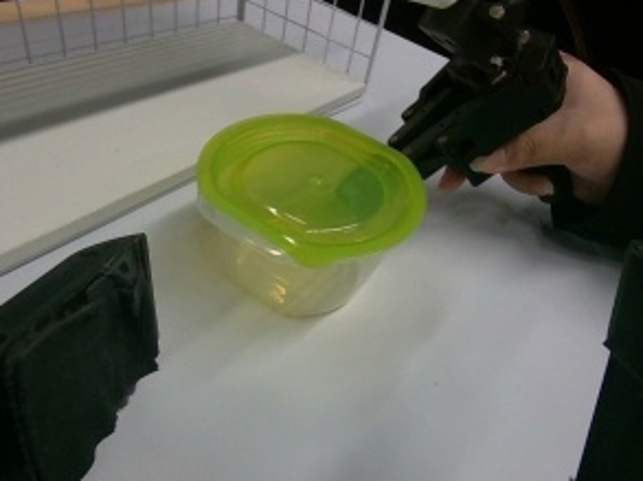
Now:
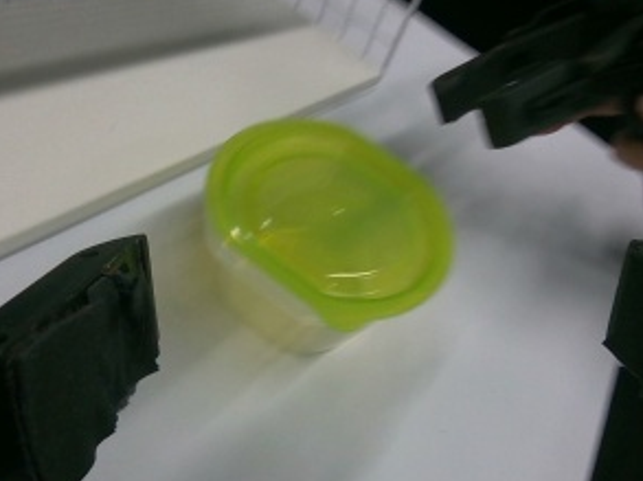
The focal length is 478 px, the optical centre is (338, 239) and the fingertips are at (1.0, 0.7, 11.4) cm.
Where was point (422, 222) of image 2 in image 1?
[395, 180]
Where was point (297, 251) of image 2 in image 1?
[284, 215]
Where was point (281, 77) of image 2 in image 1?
[271, 95]
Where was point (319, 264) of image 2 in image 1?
[305, 223]
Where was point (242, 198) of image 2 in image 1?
[230, 181]
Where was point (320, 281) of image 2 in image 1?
[307, 235]
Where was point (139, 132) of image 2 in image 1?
[144, 151]
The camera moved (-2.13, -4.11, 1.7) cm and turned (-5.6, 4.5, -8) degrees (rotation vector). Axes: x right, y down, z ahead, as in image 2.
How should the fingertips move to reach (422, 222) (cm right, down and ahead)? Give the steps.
Same point in image 1: (395, 180)
Lens distortion: small
Without the rotation = (395, 180) rotated by (5.6, -4.5, 8) degrees = (369, 139)
Disparity in y = 139 - 222 = -83 px
Pixels from centre = 139 - 239 = -100 px
Depth = (focal length × move down - pixels from centre × move ahead) / disparity = (478 × (-4.11) - (-100) × 1.7) / (-83) = (-1964.58 - (-170)) / (-83) = -1794.58 / (-83) = 21.6 cm
Right of the camera = (x - centre x) × depth / focal length = (422 - 338) × 21.6 / 478 = 3.8 cm
Down from the camera = (y - centre y) × depth / focal length = (222 - 239) × 21.6 / 478 = -0.8 cm
From the fingertips = (right, down, depth) - fingertips = (3.8, -0.8, 21.6) - (1.0, 0.7, 11.4) = (2.8, -1.5, 10.2) cm
Would closing now pinch that exact spot? no
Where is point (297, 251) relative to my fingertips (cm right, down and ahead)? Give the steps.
Same point in image 1: (284, 215)
Lens distortion: small
Without the rotation = (284, 215) rotated by (5.6, -4.5, 8) degrees = (252, 157)
Disparity in y = 157 - 251 = -94 px
Pixels from centre = 157 - 239 = -82 px
Depth = (focal length × move down - pixels from centre × move ahead) / disparity = (478 × (-4.11) - (-82) × 1.7) / (-94) = (-1964.58 - (-139.4)) / (-94) = -1825.18 / (-94) = 19.4 cm
Right of the camera = (x - centre x) × depth / focal length = (297 - 338) × 19.4 / 478 = -1.7 cm
Down from the camera = (y - centre y) × depth / focal length = (251 - 239) × 19.4 / 478 = 0.5 cm
From the fingertips = (right, down, depth) - fingertips = (-1.7, 0.5, 19.4) - (1.0, 0.7, 11.4) = (-2.7, -0.2, 8.0) cm
Would closing now pinch that exact spot? no
